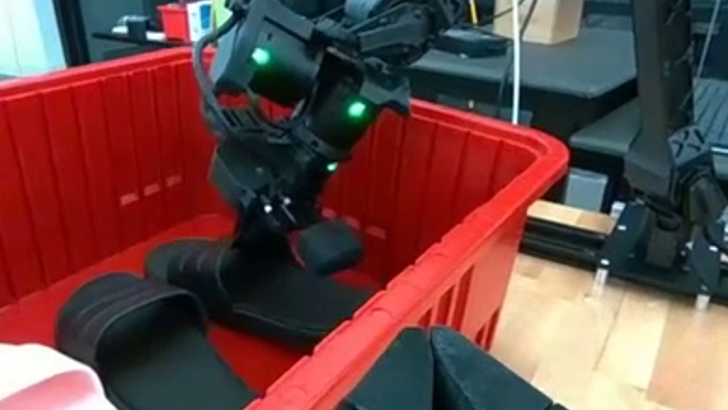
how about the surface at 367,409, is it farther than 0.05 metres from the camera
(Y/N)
Y.
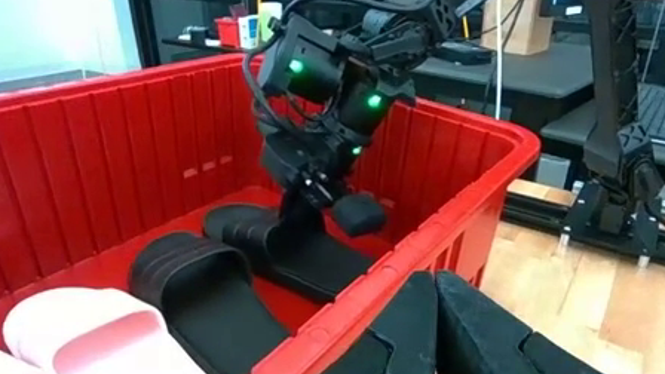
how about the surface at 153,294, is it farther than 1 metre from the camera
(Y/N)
N.
